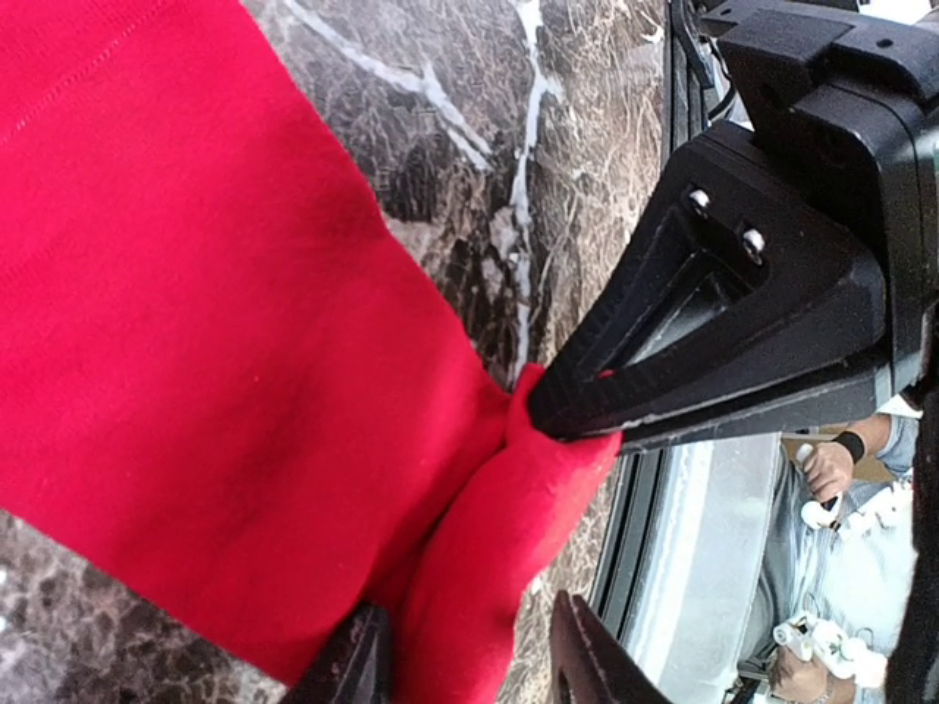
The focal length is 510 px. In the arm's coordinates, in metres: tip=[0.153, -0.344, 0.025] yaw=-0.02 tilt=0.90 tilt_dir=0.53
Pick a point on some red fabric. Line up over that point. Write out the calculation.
Red fabric: at (253, 414)
Going straight down, the gripper lands at: (468, 616)
Gap right in the image ≈ -0.035 m
Gap up in the image ≈ 0.043 m
Image right, in the arm's axes = (cos(yaw), sin(yaw)) = (cos(-0.02), sin(-0.02)) = (1.000, -0.020)
Image up, in the arm's axes = (-sin(yaw), cos(yaw)) = (0.020, 1.000)
Move = gap right · image right + gap up · image up = -0.035 · (1.000, -0.020) + 0.043 · (0.020, 1.000) = (-0.034, 0.044) m
New position = tip + move = (0.153, -0.344) + (-0.034, 0.044) = (0.119, -0.300) m
Distance to move = √((-0.034)² + 0.044²) = 0.056 m
Lined up before the move (within 0.02 m)? 0.056 ≥ 0.02, so no
